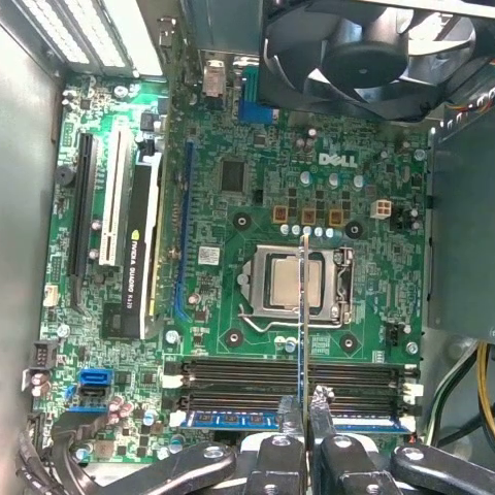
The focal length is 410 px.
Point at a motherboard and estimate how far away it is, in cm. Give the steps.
Location: (193, 188)
Edges: (47, 254), (423, 268)
Span in the image = √((423 − 47)² + (268 − 254)²) = 376 px
Real span ≈ 24.6 cm
Distance from the camera = focal length × real span / span in the image = 410 × 24.6 / 376 = 26.8 cm
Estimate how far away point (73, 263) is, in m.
0.25
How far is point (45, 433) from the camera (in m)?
0.24
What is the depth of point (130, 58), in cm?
24.6
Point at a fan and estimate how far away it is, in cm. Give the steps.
Location: (363, 59)
Edges: (261, 60), (489, 60)
Span in the image = 489 − 261 = 228 px
Real span ≈ 9.8 cm
Distance from the camera = focal length × real span / span in the image = 410 × 9.8 / 228 = 17.6 cm
